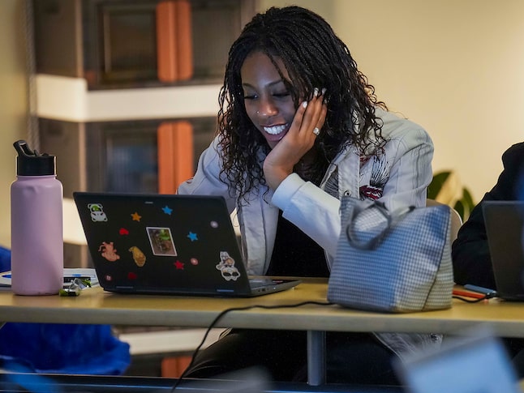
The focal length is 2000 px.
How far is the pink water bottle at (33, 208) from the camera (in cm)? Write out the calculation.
Opposite edges: (24, 140), (26, 295)
Real span ~ 29.1 cm
Span in the image = sqrt((26 - 24)**2 + (295 - 140)**2) = 155 px
Depth = focal length * real span / span in the image = 2000 * 29.1 / 155 = 375.5 cm
